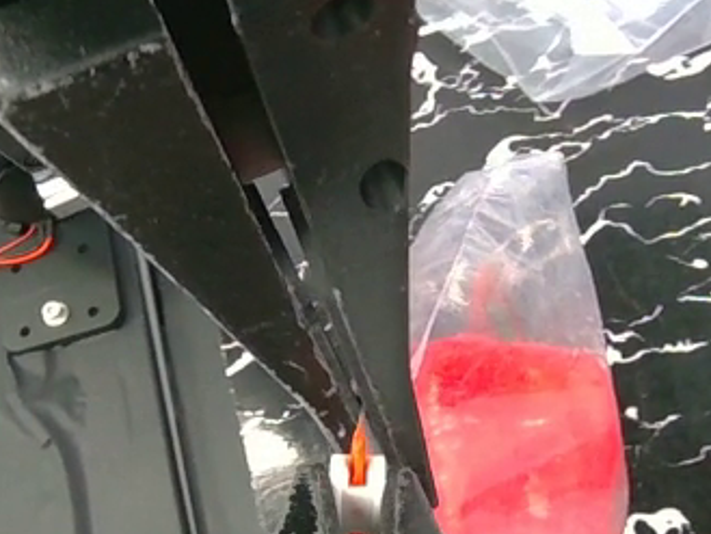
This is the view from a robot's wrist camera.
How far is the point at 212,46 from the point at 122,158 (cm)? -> 2.0 cm.
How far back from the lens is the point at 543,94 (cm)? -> 49.9 cm.
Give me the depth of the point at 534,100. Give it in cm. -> 50.0 cm.
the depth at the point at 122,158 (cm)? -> 10.9 cm.
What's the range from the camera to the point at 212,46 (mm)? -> 117 mm.
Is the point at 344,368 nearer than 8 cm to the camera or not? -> No.
